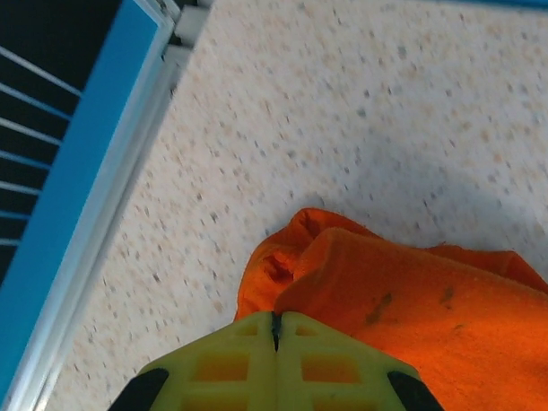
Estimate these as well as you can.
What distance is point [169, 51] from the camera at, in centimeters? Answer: 23.5
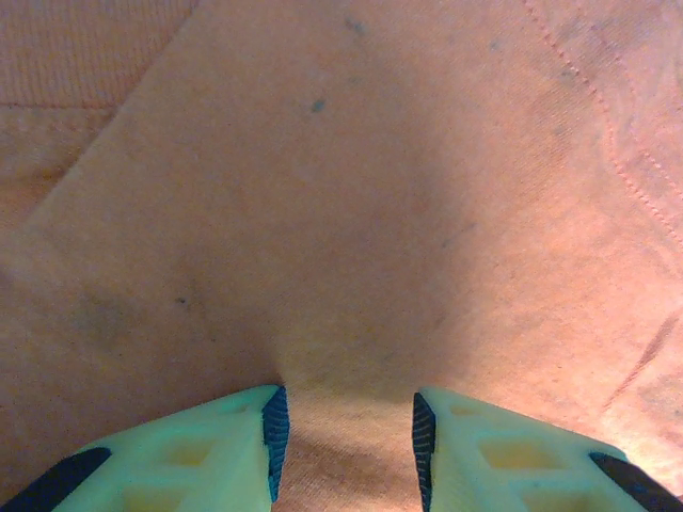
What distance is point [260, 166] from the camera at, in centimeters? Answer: 8.3
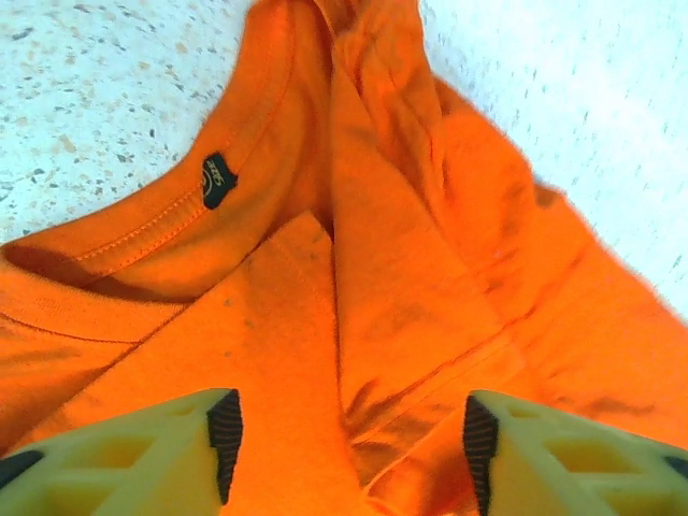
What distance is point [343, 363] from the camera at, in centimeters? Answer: 17.4
